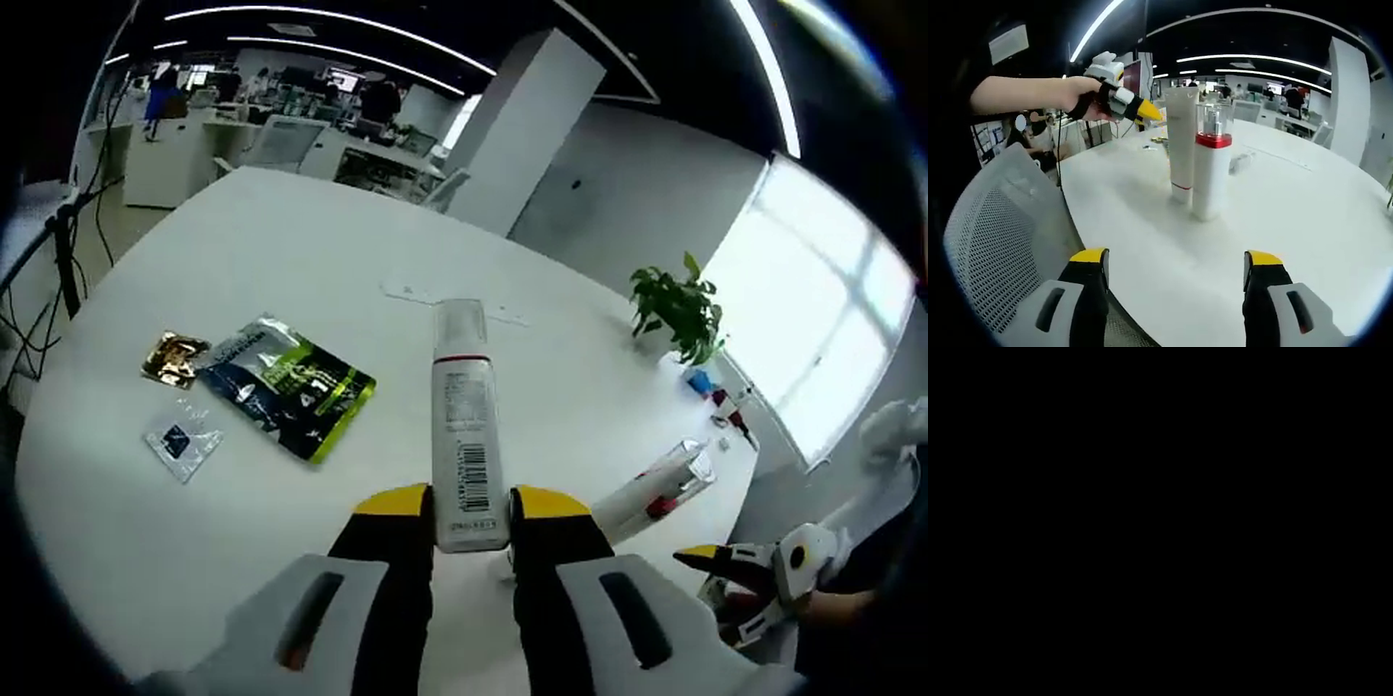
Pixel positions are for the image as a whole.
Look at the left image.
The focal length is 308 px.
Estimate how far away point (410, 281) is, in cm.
51.4
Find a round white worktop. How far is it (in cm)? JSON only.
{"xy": [291, 249], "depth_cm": 42.4}
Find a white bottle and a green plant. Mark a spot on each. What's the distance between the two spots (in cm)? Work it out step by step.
White bottle: pixel (465, 422), depth ≈ 11.9 cm
Green plant: pixel (678, 307), depth ≈ 77.2 cm
Gap across the image ≈ 65.1 cm
Depth gap = 77.2 - 11.9 = 65.3 cm
Straight-line distance = √(gap across the image² + depth gap²) = √(65.1² + 65.3²) = 92.2 cm
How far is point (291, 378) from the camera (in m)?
0.257
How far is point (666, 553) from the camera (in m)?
0.287
